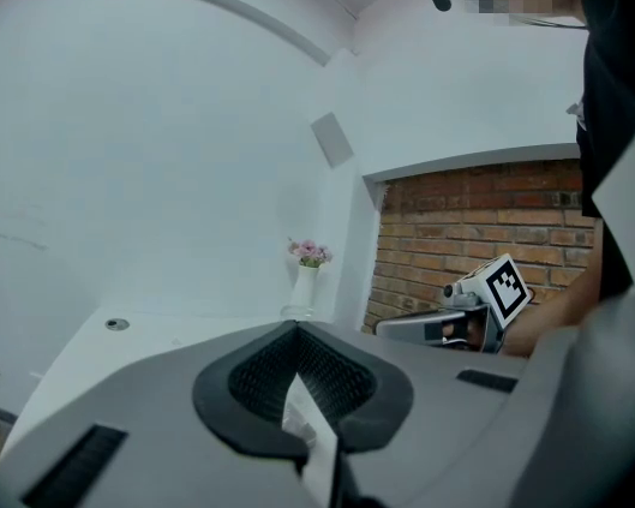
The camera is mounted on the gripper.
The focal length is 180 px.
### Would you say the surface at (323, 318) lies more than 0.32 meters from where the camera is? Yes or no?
yes

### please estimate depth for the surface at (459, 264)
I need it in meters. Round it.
The range from the camera to the surface at (459, 264) is 0.57 meters.

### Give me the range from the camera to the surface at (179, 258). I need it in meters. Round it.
In camera coordinates, the surface at (179, 258) has a depth of 0.47 meters.

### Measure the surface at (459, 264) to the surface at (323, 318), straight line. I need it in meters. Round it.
From the surface at (459, 264) to the surface at (323, 318) it is 0.55 meters.

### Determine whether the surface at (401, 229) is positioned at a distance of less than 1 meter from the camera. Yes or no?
yes

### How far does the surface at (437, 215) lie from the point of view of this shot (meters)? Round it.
The camera is separated from the surface at (437, 215) by 0.64 meters.

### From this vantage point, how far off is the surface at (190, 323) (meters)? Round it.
The depth of the surface at (190, 323) is 0.48 meters.

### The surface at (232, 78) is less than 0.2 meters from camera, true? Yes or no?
no

